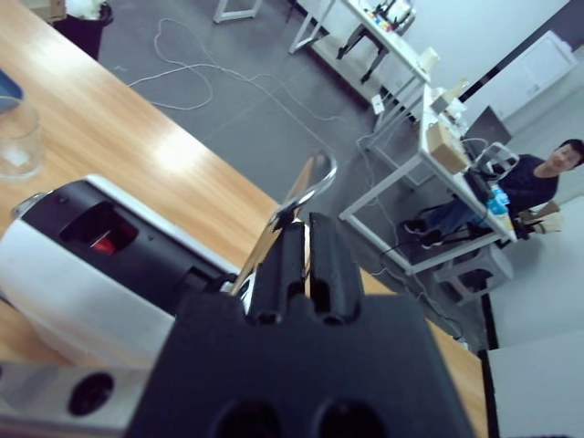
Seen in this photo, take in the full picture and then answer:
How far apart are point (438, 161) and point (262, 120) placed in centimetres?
126.6

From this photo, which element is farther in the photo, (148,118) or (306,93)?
(306,93)

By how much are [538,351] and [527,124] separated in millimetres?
3076

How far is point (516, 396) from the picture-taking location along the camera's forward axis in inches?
66.17

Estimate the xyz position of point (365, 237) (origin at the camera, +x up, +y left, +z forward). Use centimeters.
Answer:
(-4.3, -48.3, 199.1)

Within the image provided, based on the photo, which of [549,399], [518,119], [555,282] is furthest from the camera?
[518,119]

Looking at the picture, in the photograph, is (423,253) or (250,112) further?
(423,253)

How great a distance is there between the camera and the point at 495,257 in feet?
6.883

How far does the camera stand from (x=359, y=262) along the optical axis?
1.823 metres

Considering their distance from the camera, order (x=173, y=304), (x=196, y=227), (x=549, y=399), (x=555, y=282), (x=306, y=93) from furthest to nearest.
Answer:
(x=306, y=93), (x=555, y=282), (x=549, y=399), (x=196, y=227), (x=173, y=304)

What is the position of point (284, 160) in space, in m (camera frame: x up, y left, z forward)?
(0.517, 0.111, 1.950)

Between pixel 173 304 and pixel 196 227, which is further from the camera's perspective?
pixel 196 227

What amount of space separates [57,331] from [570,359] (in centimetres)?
235.5

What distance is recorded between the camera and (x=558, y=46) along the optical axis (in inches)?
110.48

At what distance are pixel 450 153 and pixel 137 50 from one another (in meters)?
1.954

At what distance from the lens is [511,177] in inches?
71.96

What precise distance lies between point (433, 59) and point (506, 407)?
305.5 centimetres

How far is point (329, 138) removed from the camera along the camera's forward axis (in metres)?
2.491

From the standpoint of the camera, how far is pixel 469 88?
3.540 m

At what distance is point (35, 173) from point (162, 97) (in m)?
1.501

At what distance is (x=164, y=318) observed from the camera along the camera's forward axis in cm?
18.0

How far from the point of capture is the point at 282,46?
2909mm

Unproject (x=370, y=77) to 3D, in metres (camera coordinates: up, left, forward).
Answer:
(2.070, -0.939, 3.615)
